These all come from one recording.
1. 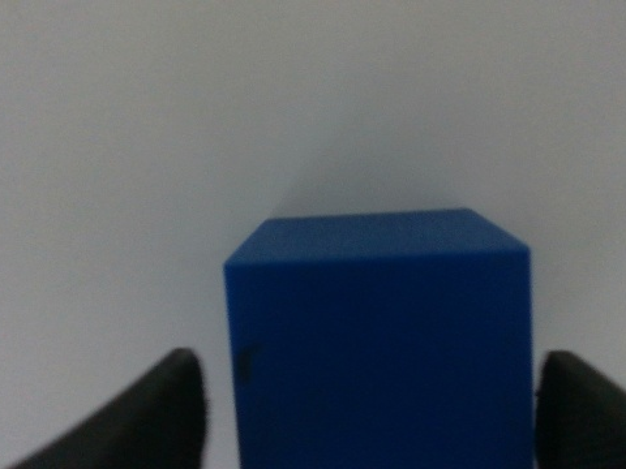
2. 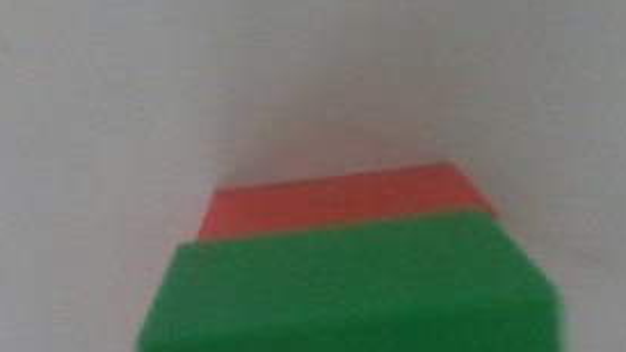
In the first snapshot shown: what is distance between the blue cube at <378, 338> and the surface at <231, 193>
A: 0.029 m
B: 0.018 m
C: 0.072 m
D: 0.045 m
C
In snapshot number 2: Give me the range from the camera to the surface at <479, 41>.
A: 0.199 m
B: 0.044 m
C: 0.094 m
A
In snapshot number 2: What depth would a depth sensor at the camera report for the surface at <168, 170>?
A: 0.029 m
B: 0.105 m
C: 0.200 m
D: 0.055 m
C
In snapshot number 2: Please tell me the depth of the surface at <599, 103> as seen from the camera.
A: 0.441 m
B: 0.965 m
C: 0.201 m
C
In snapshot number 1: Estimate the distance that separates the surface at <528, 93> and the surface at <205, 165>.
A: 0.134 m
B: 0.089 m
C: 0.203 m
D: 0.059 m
B
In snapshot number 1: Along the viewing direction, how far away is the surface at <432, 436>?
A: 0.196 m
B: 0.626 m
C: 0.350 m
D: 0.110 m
D
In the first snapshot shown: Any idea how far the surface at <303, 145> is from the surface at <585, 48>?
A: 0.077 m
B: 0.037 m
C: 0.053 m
A
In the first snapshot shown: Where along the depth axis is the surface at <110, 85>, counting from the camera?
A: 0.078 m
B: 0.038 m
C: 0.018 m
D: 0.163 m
D
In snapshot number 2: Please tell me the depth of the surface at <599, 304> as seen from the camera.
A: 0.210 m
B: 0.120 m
A
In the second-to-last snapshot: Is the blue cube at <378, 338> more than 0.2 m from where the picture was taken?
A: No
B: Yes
A
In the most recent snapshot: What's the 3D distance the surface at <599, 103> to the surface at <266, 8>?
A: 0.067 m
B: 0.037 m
A
